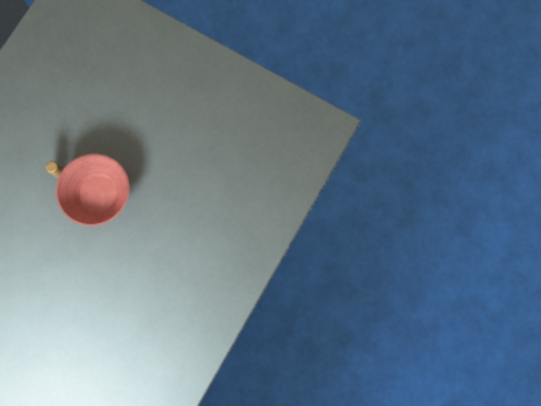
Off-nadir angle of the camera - 10 degrees
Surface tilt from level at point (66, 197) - 53 degrees
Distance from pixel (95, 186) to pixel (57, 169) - 0.068 metres
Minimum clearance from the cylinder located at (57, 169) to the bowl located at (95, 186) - 0.009 metres
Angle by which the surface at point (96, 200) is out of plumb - 90 degrees
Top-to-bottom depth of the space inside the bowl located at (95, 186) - 0.036 metres
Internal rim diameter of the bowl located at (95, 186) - 0.115 metres
